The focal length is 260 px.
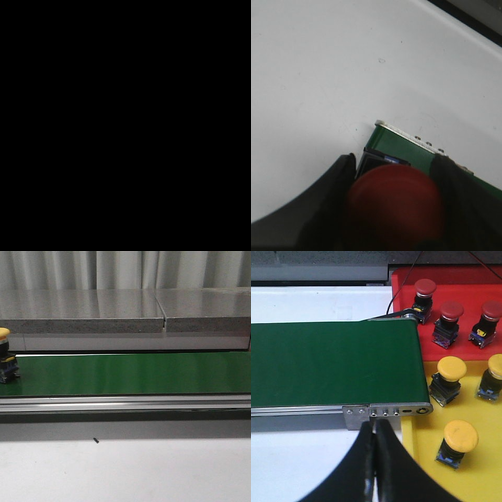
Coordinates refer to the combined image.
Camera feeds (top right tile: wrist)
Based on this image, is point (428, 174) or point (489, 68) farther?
point (489, 68)

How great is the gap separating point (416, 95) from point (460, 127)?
72 mm

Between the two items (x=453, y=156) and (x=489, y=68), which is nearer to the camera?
(x=453, y=156)

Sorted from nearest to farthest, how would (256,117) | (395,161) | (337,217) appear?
(337,217) < (395,161) < (256,117)

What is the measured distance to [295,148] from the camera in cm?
30.6

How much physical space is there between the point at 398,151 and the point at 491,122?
6.55 inches

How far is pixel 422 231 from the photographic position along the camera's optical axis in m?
0.094

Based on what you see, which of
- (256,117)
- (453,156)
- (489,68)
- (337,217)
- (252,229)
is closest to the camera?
(252,229)

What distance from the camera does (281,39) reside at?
321 mm

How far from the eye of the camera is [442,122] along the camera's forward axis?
13.18 inches

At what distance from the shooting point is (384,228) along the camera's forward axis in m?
0.095

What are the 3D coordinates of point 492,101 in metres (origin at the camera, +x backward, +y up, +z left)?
(-0.350, 0.034, -0.163)

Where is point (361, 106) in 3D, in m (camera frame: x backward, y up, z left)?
(-0.323, 0.023, 0.019)

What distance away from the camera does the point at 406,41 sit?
344 millimetres

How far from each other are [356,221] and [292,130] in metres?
0.230

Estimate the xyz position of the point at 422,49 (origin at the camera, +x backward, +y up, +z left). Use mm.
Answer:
(-346, 104, -63)

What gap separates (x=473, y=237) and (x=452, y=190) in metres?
0.021

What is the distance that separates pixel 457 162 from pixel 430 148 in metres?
0.093

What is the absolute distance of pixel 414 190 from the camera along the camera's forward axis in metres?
0.099

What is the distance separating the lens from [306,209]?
0.078 m

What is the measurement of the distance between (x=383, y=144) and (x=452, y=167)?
0.479 feet

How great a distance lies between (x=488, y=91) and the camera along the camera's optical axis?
0.351 m
